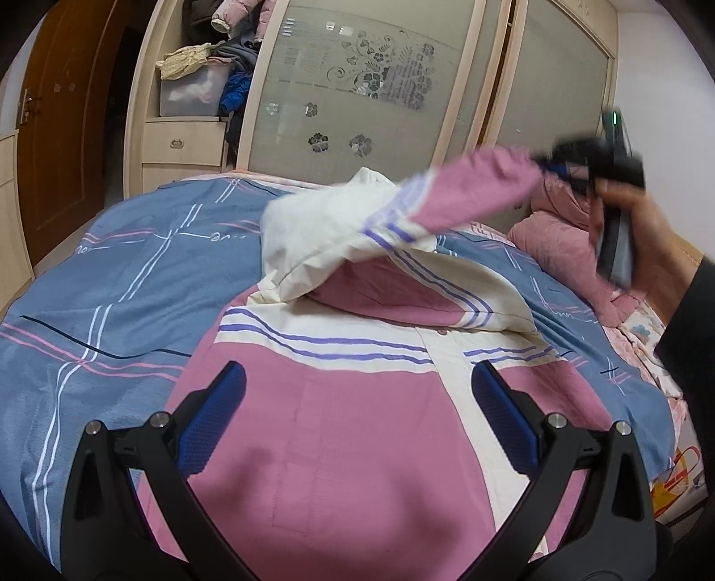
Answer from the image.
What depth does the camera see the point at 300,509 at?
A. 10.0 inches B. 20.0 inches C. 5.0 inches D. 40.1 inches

C.

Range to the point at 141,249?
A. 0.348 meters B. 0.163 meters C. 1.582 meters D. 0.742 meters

A.

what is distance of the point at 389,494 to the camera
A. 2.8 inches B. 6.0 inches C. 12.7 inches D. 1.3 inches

B.

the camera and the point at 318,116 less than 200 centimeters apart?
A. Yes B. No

A.

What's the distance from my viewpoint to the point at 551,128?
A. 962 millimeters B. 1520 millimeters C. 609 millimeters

A.

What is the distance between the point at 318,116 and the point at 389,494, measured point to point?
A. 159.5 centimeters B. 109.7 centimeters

B.

